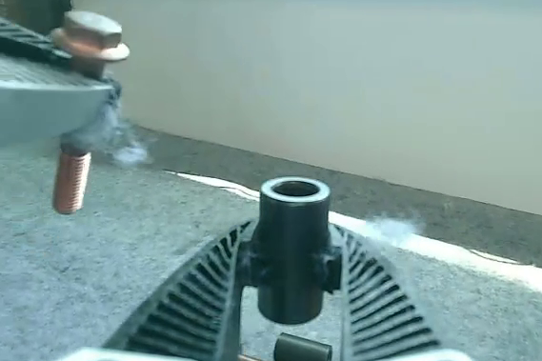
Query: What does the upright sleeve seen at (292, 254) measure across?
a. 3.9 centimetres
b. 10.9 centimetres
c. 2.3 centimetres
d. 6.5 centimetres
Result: c.
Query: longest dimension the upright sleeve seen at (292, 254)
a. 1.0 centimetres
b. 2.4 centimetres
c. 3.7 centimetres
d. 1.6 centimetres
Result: c.
